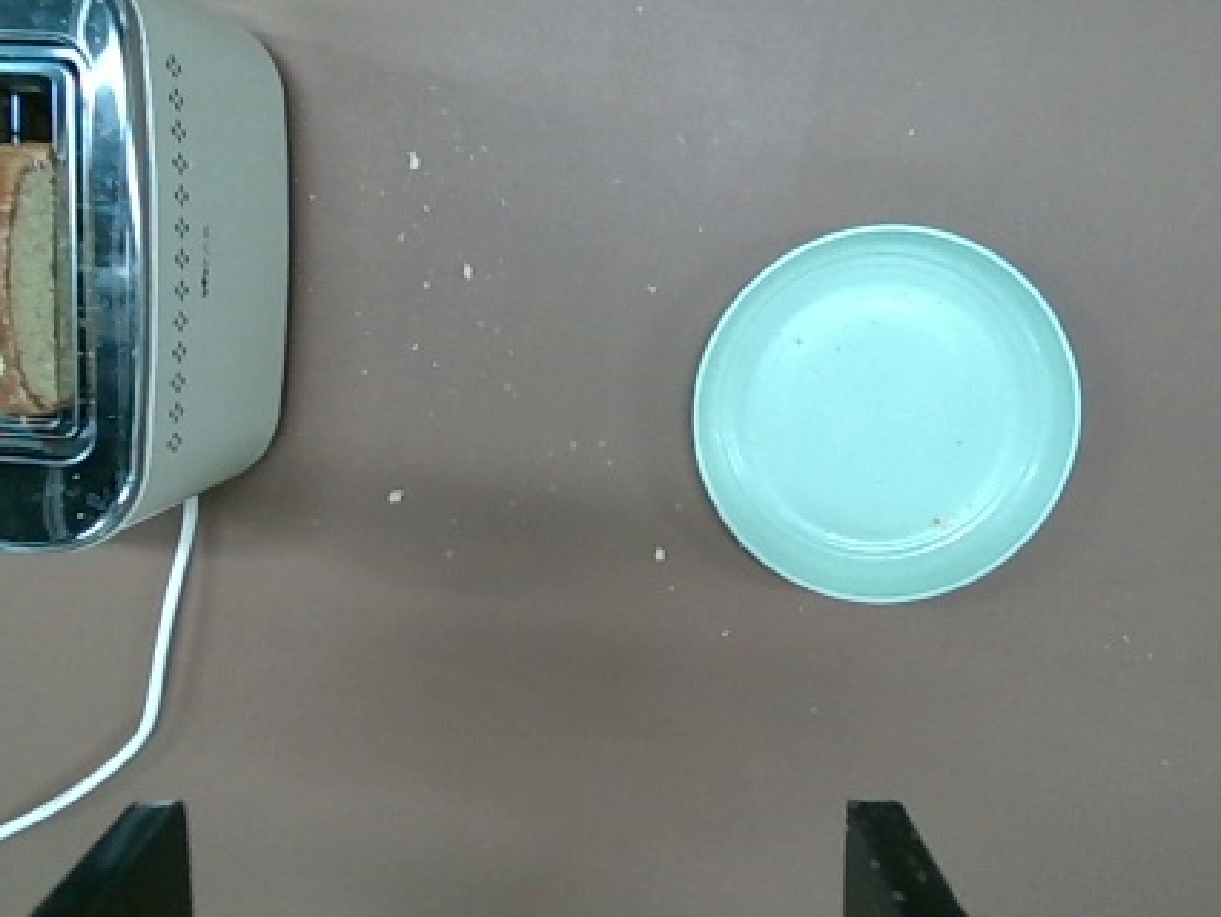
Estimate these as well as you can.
[request] Quick check: the mint-green plate wider than 370 mm?
[reply] no
[request] distance camera the mint-green plate
[reply] approximately 586 mm
